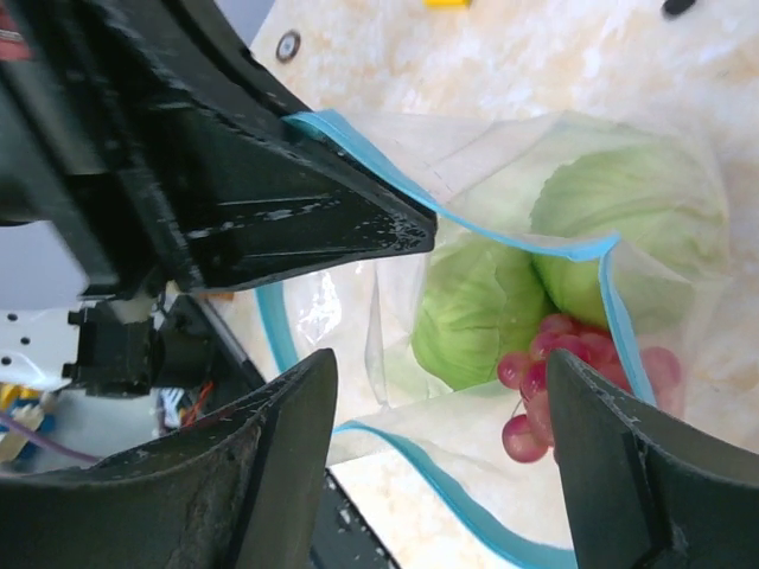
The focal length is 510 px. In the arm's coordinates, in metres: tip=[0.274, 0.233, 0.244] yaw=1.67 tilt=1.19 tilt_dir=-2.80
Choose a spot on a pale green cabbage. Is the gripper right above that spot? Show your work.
Pale green cabbage: at (485, 302)
Where the gripper would land: (625, 394)
Error right in the picture ≈ -0.037 m
Error up in the picture ≈ 0.041 m
Picture right, in the arm's axes = (cos(yaw), sin(yaw)) = (cos(1.67), sin(1.67)) = (-0.099, 0.995)
Picture up, in the arm's axes = (-sin(yaw), cos(yaw)) = (-0.995, -0.099)
Move = error right * picture right + error up * picture up = -0.037 * (-0.099, 0.995) + 0.041 * (-0.995, -0.099) = (-0.037, -0.041) m
New position = tip + move = (0.274, 0.233) + (-0.037, -0.041) = (0.237, 0.192) m
Distance to move = sqrt((-0.037)^2 + (-0.041)^2) = 0.055 m
Lined up (within 0.02 m)? 0.055 >= 0.02, so no
